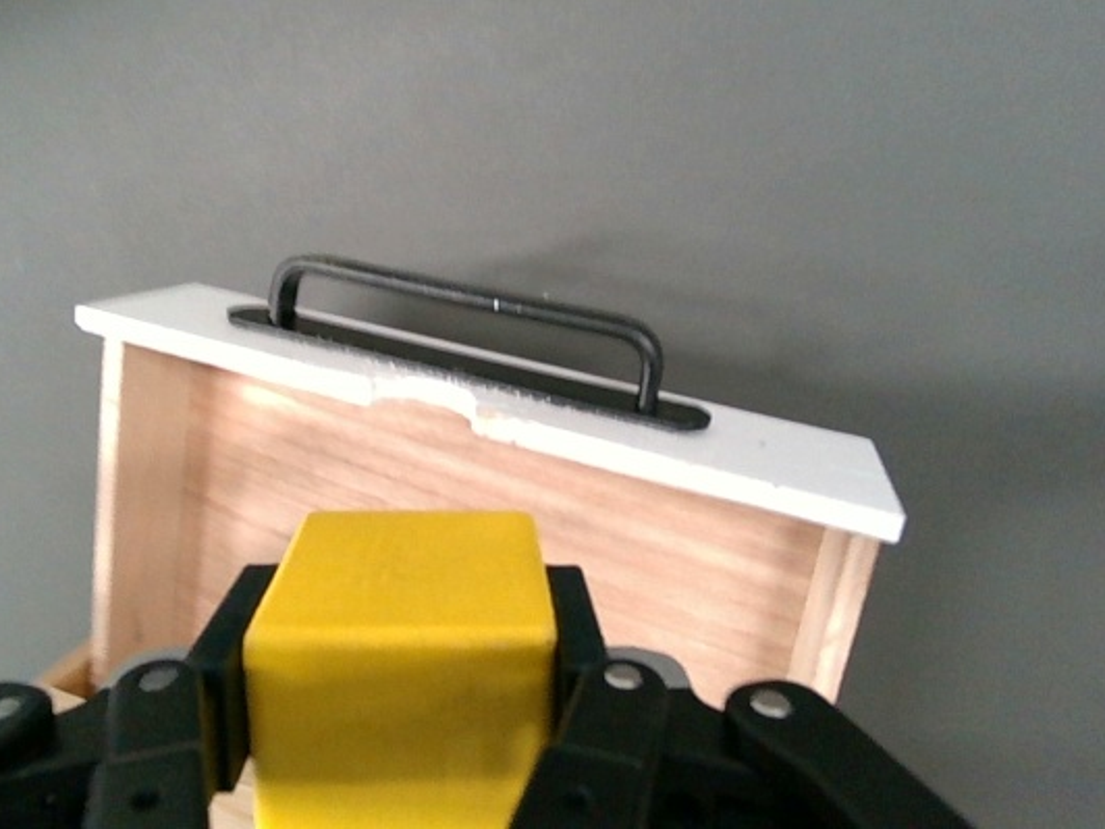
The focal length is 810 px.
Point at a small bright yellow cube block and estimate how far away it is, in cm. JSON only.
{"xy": [403, 632], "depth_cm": 12.7}
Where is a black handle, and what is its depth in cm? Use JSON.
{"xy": [291, 269], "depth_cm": 33.7}
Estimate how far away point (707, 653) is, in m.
0.353
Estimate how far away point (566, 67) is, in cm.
40.5
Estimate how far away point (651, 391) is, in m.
0.300
